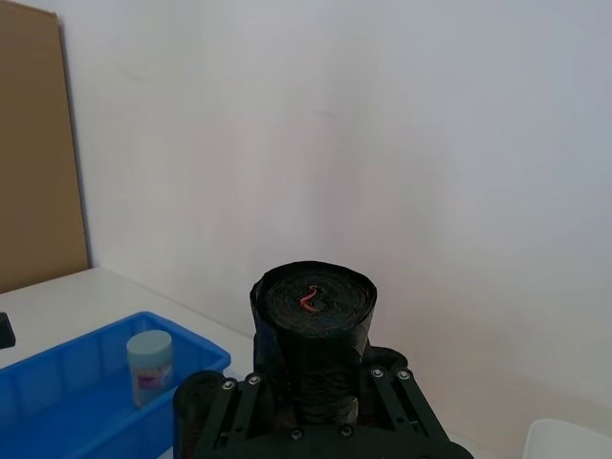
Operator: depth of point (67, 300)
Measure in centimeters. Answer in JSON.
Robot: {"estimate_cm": 67}
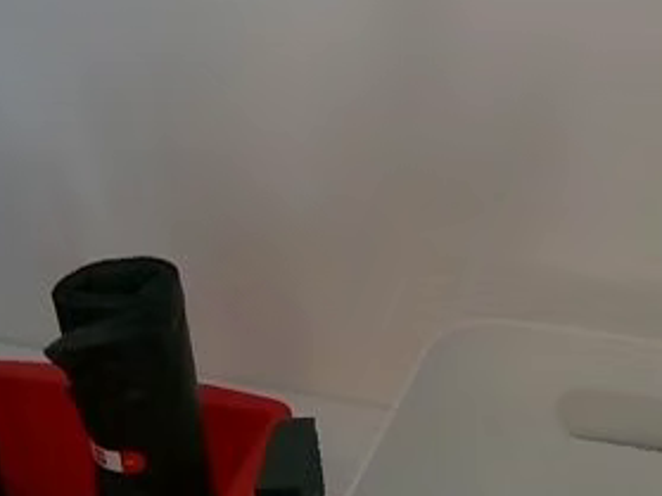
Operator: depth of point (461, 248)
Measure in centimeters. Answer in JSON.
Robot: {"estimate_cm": 50}
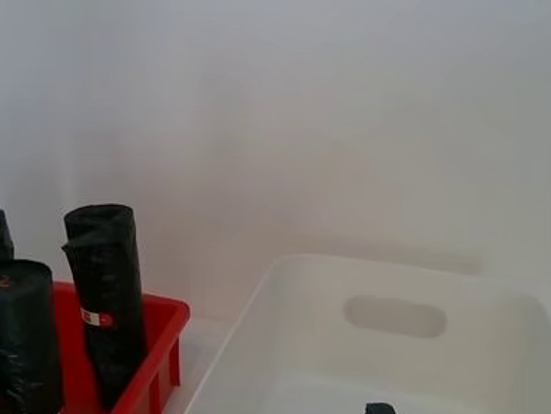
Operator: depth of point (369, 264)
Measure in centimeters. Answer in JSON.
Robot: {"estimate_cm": 44}
